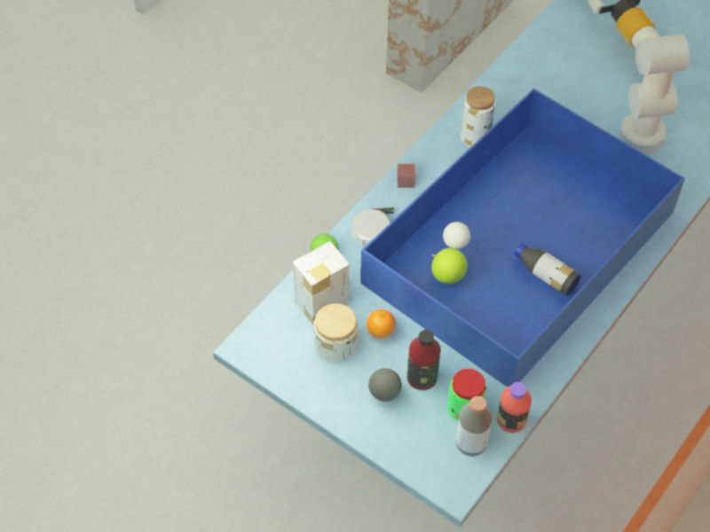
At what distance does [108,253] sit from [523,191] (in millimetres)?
1285

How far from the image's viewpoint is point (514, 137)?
9.674 feet

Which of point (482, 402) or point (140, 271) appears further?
point (140, 271)

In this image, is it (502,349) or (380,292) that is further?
(380,292)

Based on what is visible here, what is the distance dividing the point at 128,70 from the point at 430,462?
1991 mm

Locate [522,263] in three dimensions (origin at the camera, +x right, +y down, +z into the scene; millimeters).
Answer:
(359, -5, 2743)

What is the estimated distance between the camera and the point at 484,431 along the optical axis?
2402mm

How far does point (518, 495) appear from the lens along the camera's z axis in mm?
3152

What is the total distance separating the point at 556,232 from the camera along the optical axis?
9.160 feet

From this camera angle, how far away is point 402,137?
12.546 feet

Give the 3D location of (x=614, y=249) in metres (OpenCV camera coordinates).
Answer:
(0.562, -0.036, 2.767)

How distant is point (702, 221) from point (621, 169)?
2.952 ft

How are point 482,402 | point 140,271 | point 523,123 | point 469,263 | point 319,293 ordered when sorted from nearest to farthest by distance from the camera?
point 482,402
point 319,293
point 469,263
point 523,123
point 140,271

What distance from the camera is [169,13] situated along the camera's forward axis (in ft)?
13.53

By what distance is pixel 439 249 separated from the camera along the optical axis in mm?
2763

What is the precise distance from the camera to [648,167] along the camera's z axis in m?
2.78

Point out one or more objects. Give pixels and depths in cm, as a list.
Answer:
- jar (335,332): 252.7 cm
- bottle (514,408): 243.8 cm

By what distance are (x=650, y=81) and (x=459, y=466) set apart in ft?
3.14
